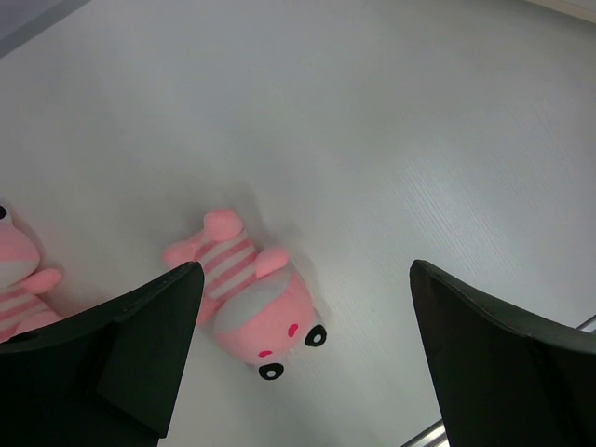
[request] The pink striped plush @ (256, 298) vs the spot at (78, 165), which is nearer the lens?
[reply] The pink striped plush @ (256, 298).
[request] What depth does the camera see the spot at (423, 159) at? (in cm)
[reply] 46.6cm.
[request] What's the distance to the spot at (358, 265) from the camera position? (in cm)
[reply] 46.5cm.
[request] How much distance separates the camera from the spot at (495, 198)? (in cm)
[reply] 46.7cm.
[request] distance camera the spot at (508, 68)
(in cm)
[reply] 46.7cm.
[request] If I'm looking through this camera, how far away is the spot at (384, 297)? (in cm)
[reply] 46.5cm.
